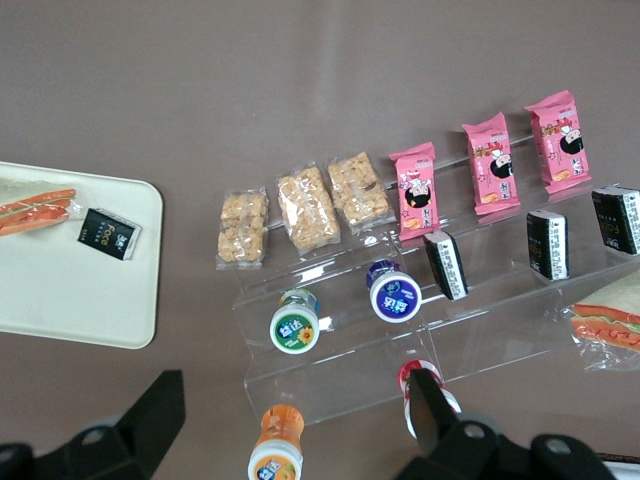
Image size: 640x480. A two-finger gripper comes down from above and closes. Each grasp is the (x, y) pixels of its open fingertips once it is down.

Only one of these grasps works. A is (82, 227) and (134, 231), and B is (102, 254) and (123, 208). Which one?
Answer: B

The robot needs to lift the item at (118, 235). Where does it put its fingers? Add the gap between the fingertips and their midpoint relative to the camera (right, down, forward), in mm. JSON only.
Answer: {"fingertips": [[108, 259], [121, 205]], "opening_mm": 87, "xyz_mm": [-316, -12, 577]}

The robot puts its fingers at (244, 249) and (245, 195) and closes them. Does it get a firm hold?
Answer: No

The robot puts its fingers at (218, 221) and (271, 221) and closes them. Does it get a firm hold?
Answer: Yes

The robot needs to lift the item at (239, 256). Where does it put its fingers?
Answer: [[214, 227], [274, 230]]

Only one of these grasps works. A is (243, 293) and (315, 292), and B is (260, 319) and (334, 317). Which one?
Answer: B

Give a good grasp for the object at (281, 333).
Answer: [[265, 314], [327, 328]]

